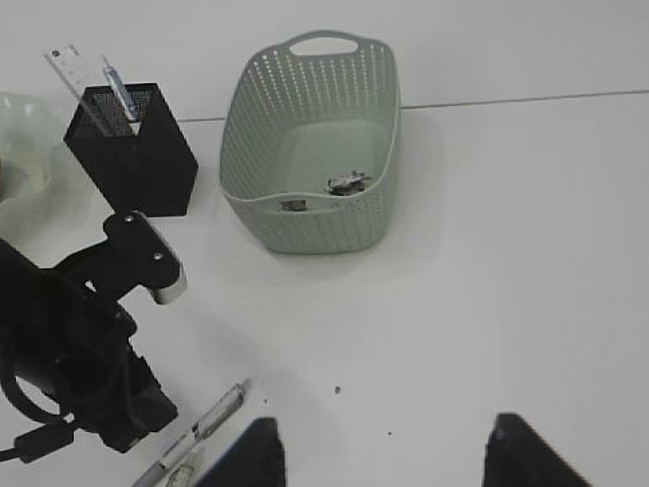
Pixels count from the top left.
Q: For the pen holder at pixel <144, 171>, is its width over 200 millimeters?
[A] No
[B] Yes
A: A
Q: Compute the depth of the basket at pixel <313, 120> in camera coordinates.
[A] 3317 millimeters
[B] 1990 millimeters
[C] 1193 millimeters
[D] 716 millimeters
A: D
